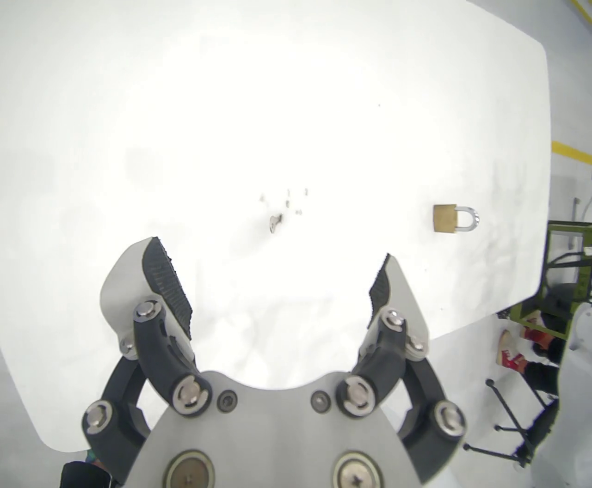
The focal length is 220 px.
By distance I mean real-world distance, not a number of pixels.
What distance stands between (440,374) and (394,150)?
178.0 cm

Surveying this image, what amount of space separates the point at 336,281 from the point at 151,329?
26.0 cm

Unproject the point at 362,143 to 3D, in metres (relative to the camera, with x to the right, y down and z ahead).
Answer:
(0.110, -0.136, 0.289)

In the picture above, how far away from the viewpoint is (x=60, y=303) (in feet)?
0.671

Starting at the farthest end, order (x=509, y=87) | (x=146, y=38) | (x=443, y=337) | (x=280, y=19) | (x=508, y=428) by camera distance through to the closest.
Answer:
(x=508, y=428)
(x=443, y=337)
(x=509, y=87)
(x=280, y=19)
(x=146, y=38)

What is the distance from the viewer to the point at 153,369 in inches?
2.69

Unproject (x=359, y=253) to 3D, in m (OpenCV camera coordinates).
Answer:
(0.112, 0.009, 0.312)

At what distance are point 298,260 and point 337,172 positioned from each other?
0.124 metres

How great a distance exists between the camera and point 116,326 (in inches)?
3.42

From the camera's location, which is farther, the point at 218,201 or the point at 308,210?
the point at 308,210

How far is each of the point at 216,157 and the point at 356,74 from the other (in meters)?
0.212

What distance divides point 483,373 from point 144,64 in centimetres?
252.7

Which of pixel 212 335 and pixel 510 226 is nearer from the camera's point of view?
pixel 212 335

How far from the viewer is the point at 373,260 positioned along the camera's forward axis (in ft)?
1.060

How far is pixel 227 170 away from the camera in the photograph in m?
0.236

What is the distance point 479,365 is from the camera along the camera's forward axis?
158.2 centimetres

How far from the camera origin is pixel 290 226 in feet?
0.885

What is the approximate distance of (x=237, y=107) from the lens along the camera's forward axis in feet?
0.758

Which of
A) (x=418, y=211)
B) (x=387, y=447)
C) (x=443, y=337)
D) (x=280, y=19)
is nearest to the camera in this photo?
(x=387, y=447)

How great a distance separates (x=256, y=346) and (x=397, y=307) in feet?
0.745

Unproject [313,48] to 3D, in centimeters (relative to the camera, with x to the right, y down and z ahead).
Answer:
(4.0, -23.5, 25.0)

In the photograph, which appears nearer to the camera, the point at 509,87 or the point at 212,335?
the point at 212,335

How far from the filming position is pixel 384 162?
305mm
